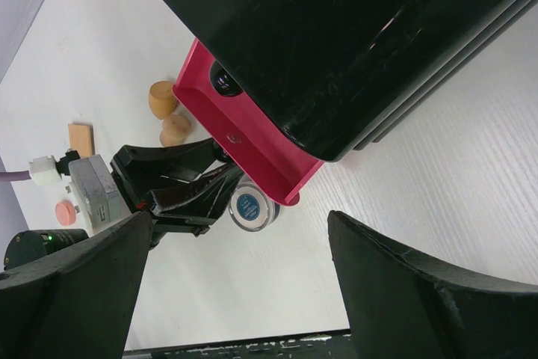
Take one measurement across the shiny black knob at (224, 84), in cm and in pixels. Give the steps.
Actual size ≈ 2.6 cm
Edge pixels: (210, 69), (235, 96)
Apparent size = √((235 − 210)² + (96 − 69)²) = 37 px
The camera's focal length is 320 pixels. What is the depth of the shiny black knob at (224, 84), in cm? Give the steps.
Distance from the camera = focal length × actual size / apparent size = 320 × 2.6 / 37 = 22.5 cm
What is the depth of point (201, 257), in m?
0.509
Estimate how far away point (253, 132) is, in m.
0.324
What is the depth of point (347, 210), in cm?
36.1
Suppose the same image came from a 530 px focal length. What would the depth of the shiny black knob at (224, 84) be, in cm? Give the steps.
Distance from the camera = focal length × actual size / apparent size = 530 × 2.6 / 37 = 37.2 cm
